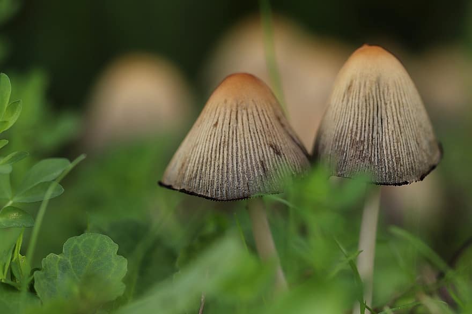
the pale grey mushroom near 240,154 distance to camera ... 0.19 m
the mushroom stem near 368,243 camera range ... 0.20 m
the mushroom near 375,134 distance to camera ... 0.19 m
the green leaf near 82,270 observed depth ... 0.18 m
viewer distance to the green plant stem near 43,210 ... 0.19 m
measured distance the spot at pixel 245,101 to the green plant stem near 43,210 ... 0.05 m
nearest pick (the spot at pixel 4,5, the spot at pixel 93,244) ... the spot at pixel 93,244
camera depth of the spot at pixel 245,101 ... 0.20 m
